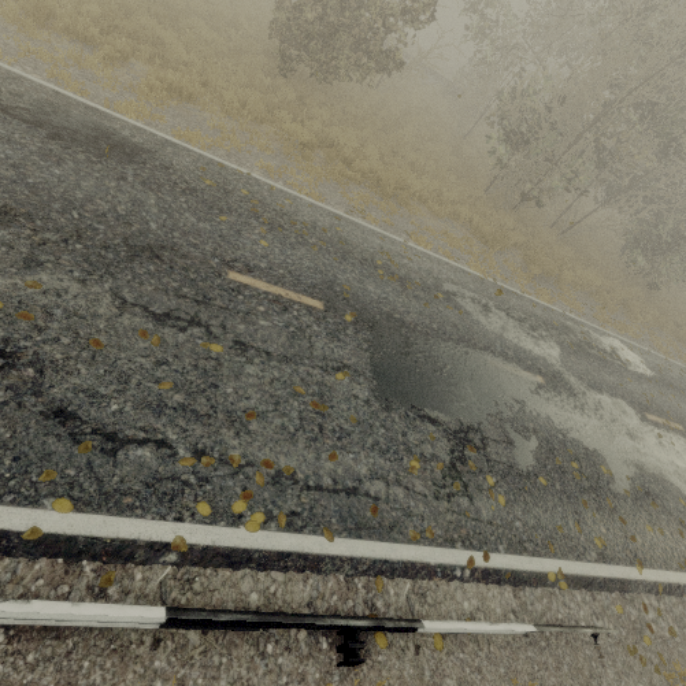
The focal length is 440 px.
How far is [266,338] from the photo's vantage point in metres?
5.85

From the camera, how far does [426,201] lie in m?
13.5

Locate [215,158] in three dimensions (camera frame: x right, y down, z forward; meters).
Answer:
(-2.49, -3.62, 8.75)

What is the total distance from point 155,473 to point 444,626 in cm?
326

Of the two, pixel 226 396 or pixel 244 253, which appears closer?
pixel 226 396

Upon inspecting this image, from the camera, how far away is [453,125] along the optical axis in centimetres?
2387

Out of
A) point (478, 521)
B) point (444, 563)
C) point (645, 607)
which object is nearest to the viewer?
point (444, 563)

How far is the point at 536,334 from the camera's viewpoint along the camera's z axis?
33.7 ft

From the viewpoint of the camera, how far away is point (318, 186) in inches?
416

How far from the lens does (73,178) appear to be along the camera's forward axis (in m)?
6.17

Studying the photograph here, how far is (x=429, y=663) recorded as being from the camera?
14.0 ft

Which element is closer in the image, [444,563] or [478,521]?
[444,563]

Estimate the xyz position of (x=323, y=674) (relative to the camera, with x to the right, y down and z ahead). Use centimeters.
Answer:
(-16, 291, 379)

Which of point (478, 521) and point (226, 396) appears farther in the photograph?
point (478, 521)

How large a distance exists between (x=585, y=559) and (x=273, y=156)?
1005 centimetres

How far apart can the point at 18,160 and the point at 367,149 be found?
950 cm

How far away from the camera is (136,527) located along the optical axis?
3.74 meters

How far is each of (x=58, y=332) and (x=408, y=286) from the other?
6045mm

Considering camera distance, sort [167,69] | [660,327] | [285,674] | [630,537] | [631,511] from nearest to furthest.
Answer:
1. [285,674]
2. [630,537]
3. [631,511]
4. [167,69]
5. [660,327]

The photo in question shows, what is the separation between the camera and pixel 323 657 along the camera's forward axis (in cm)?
387

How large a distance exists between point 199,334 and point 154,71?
769cm

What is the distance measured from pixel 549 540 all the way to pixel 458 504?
158 cm

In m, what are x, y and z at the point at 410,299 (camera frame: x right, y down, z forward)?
(1.31, -0.84, 8.45)
